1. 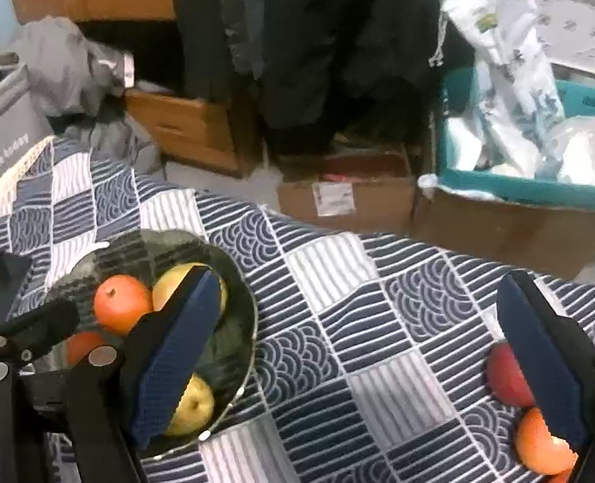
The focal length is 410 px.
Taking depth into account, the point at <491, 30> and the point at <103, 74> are 81.1 cm apart.
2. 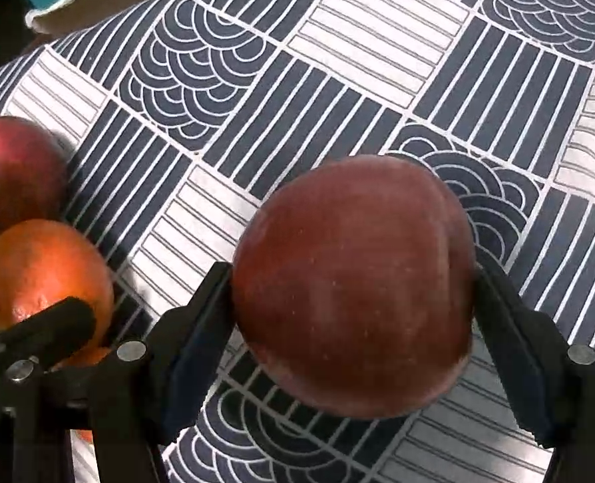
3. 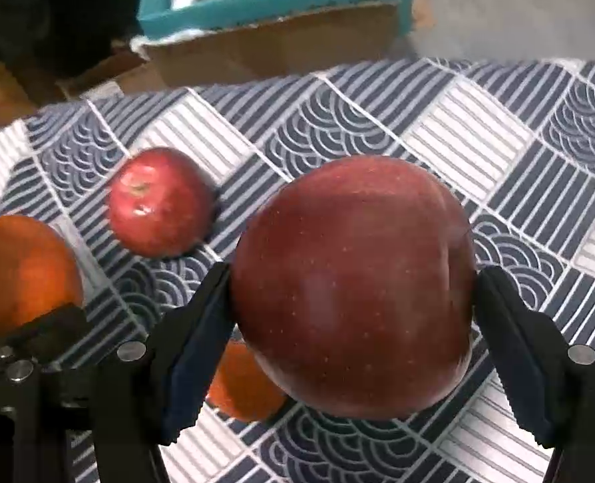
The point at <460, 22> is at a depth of 83.0 cm.
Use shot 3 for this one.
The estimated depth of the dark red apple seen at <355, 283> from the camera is 8.1 cm.
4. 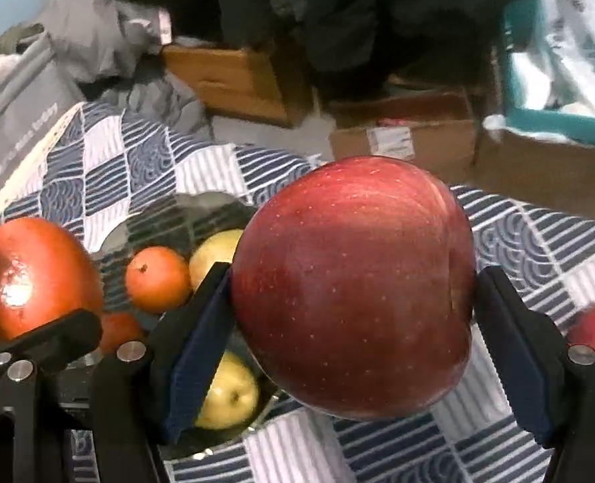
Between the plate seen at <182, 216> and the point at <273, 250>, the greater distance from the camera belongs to the plate seen at <182, 216>.
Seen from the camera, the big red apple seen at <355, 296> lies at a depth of 8.3 cm.
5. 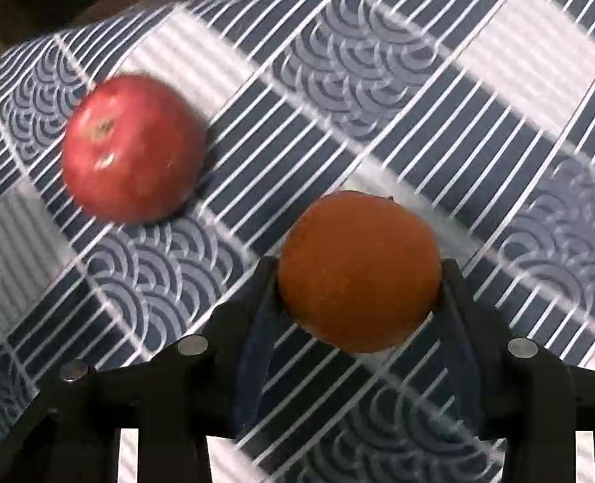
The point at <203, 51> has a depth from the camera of 21.0 cm.
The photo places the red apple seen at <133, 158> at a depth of 15.8 cm.
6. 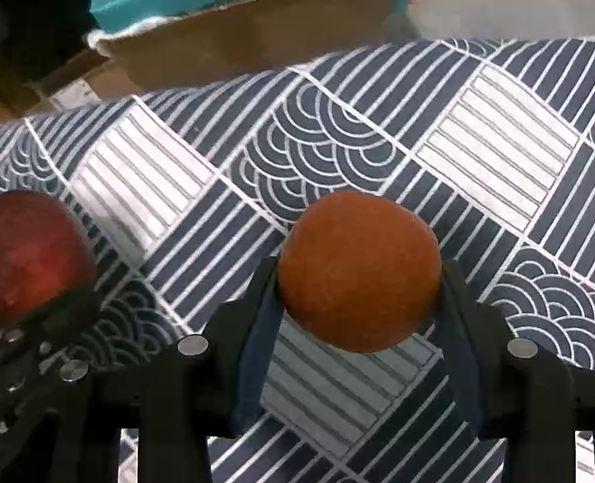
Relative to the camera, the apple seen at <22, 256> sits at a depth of 13.8 cm.
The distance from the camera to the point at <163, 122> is 22.3 cm.
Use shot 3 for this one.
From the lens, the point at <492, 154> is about 26.3 cm away.
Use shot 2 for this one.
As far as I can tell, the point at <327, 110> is 18.8 cm from the camera.
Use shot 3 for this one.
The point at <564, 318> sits 21.4 cm from the camera.
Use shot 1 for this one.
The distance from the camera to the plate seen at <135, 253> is 45.6 cm.
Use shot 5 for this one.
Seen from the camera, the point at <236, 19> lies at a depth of 20.4 cm.
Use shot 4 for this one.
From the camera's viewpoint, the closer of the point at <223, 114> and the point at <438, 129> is the point at <438, 129>.
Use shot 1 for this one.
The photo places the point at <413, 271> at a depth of 39.4 cm.
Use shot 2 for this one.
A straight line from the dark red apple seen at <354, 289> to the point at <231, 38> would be 17.1 cm long.
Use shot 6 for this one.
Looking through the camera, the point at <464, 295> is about 9.7 cm away.
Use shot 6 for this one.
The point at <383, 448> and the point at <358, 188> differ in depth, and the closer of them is the point at <383, 448>.
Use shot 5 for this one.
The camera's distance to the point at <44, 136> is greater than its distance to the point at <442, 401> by 6.5 cm.
